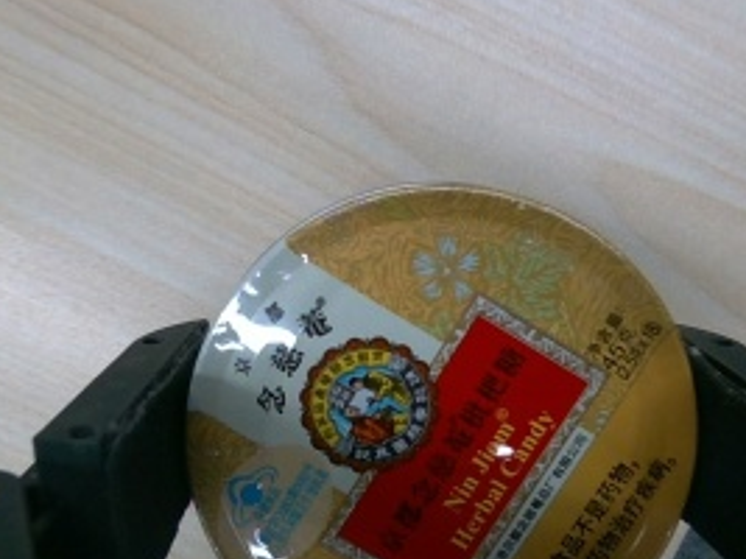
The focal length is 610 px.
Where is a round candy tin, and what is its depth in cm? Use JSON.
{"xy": [440, 420], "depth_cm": 7.0}
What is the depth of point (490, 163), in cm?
13.4
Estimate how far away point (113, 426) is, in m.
0.063
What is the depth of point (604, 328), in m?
0.069
